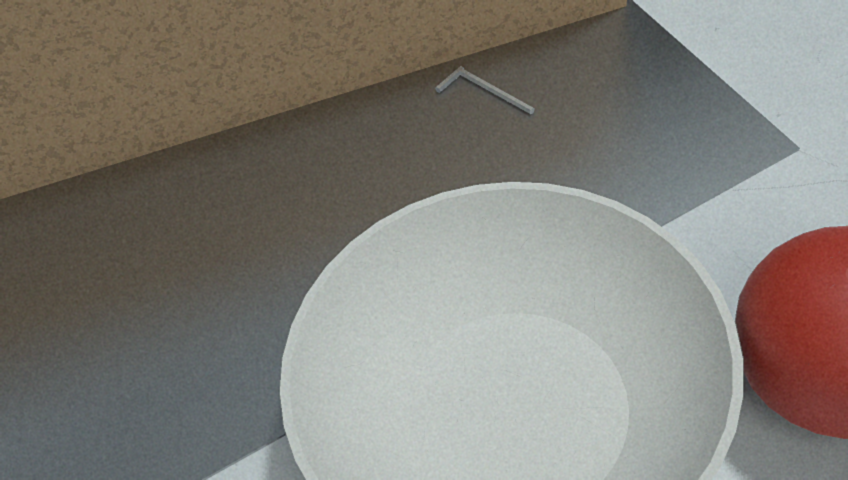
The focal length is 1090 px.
Give the depth of the spot at pixel x=274, y=51 relative to the camera.
a) 0.437 meters
b) 0.223 meters
a)
what depth is the bowl at x=512, y=347 at
a) 0.374 meters
b) 0.234 meters
c) 0.596 meters
a)
Find the depth of the hex key at x=485, y=86.
a) 0.982 meters
b) 0.210 meters
c) 0.454 meters
c)
What's nearer the camera in this picture, the spot at pixel x=502, y=36 or the spot at pixel x=582, y=259?
a) the spot at pixel x=582, y=259
b) the spot at pixel x=502, y=36
a)
Check whether the spot at pixel x=817, y=42 lies at a greater depth than the spot at pixel x=570, y=339.
a) No
b) Yes
b)
Give me the depth of the spot at pixel x=658, y=6.
a) 0.073 meters
b) 0.475 meters
c) 0.136 meters
d) 0.255 meters
b)
